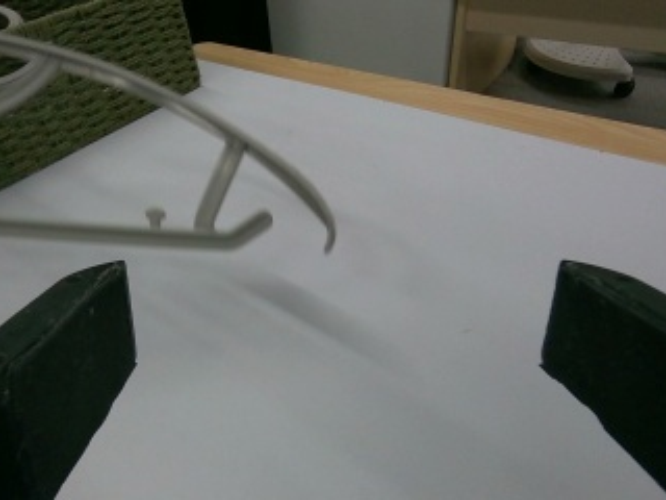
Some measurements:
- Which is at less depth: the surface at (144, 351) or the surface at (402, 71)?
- The surface at (144, 351).
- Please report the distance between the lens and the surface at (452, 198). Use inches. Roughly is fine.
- Around 14 inches.
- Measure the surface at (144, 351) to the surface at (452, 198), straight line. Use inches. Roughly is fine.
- Around 9 inches.
